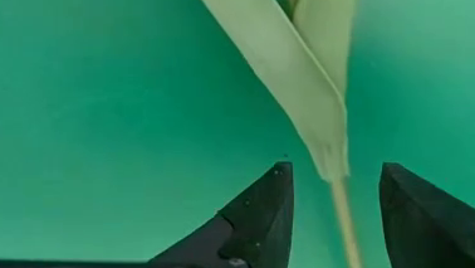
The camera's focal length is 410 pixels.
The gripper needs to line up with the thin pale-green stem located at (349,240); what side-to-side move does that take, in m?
It comes to 0.014 m right.

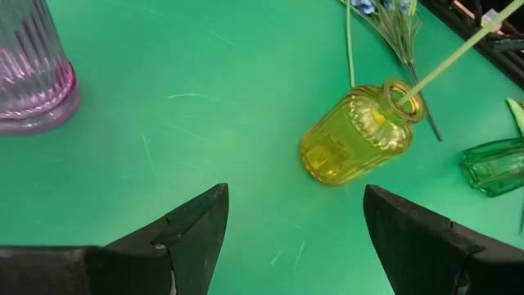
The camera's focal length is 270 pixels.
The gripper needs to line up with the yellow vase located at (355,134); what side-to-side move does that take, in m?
It comes to 0.054 m right.

